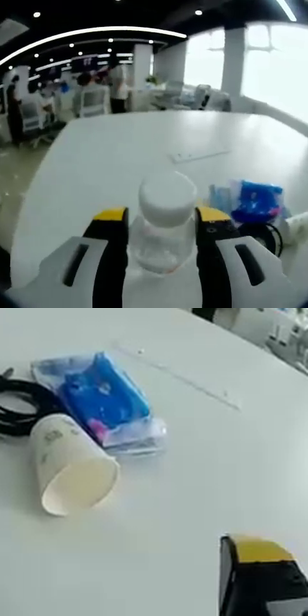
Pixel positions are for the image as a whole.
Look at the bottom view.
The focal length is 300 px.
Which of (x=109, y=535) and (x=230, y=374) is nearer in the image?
(x=109, y=535)

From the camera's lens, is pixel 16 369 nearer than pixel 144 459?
No

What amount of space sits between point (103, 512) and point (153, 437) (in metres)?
0.12

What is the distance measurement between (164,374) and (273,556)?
0.50 metres

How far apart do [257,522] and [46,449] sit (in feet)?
0.90

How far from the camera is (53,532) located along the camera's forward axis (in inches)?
10.16

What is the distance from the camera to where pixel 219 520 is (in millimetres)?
350

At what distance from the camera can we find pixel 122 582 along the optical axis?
0.25 m

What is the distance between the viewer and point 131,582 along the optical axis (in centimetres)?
25.7

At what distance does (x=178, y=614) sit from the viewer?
0.824 ft

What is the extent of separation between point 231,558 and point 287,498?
1.215ft

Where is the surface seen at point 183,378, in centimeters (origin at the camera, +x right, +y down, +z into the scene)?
(6.2, -16.0, 58.0)

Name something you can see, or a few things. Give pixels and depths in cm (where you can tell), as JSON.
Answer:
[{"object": "coiled black cable", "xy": [10, 406]}, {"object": "tipped paper cup", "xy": [69, 462], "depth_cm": 23.9}, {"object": "blue packet", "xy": [100, 399], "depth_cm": 37.3}]

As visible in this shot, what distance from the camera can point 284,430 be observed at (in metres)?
0.59

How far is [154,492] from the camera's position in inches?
13.52

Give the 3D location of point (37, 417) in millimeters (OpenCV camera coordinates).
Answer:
(-132, -51, 323)

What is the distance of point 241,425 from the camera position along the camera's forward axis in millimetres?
532

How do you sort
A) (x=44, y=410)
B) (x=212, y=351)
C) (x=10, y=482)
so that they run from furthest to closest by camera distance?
(x=212, y=351)
(x=44, y=410)
(x=10, y=482)
